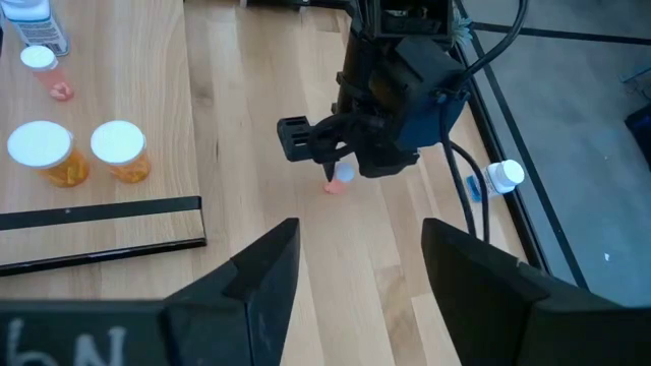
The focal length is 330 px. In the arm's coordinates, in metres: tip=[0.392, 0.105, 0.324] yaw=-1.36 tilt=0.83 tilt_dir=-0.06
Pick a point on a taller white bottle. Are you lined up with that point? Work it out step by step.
Taller white bottle: pixel (31, 15)
Spot straight below the gripper: (258, 301)
Offset right in the picture ≈ -0.267 m
Offset up in the picture ≈ 0.258 m
Picture right, in the arm's axes = (cos(yaw), sin(yaw)) = (cos(-1.36), sin(-1.36)) = (0.209, -0.978)
Picture up, in the arm's axes = (-sin(yaw), cos(yaw)) = (0.978, 0.209)
Move = offset right × picture right + offset up × picture up = -0.267 × (0.209, -0.978) + 0.258 × (0.978, 0.209) = (0.197, 0.315) m
New position = tip + move = (0.392, 0.105) + (0.197, 0.315) = (0.589, 0.420) m
Length of the move = √(0.197² + 0.315²) = 0.372 m
Lined up (within 0.02 m)? 0.372 ≥ 0.02, so no
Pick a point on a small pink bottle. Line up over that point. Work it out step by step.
Small pink bottle: pixel (37, 55)
Spot straight below the gripper: (258, 301)
Offset right in the picture ≈ -0.248 m
Offset up in the picture ≈ 0.212 m
Picture right, in the arm's axes = (cos(yaw), sin(yaw)) = (cos(-1.36), sin(-1.36)) = (0.209, -0.978)
Picture up, in the arm's axes = (-sin(yaw), cos(yaw)) = (0.978, 0.209)
Move = offset right × picture right + offset up × picture up = -0.248 × (0.209, -0.978) + 0.212 × (0.978, 0.209) = (0.156, 0.287) m
New position = tip + move = (0.392, 0.105) + (0.156, 0.287) = (0.548, 0.392) m
Length of the move = √(0.156² + 0.287²) = 0.327 m
Already lined up (within 0.02 m)? 0.327 ≥ 0.02, so no
